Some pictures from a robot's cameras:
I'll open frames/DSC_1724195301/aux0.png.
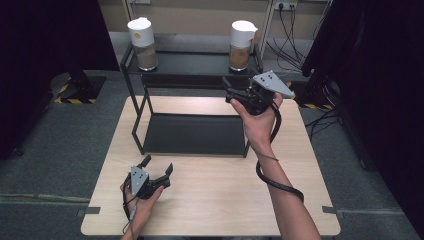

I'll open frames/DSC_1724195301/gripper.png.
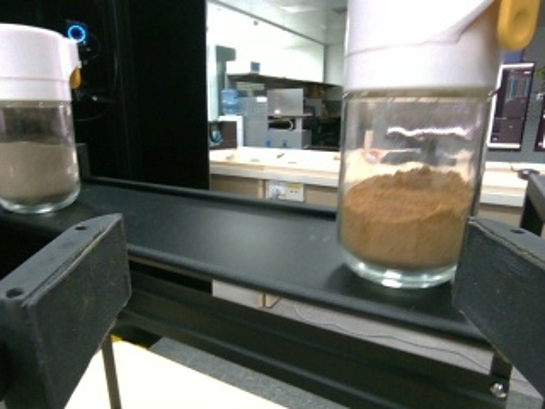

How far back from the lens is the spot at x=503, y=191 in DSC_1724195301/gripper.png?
1.15m from the camera.
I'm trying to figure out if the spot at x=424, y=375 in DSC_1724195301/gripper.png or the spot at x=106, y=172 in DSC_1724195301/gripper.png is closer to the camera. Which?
Pretty sure it's the spot at x=424, y=375 in DSC_1724195301/gripper.png.
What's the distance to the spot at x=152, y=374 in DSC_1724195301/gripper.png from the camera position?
Approximately 0.49m.
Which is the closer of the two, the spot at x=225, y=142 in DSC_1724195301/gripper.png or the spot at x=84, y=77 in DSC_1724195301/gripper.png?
The spot at x=84, y=77 in DSC_1724195301/gripper.png, by the look of it.
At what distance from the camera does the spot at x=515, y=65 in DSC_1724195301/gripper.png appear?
About 1.46m.
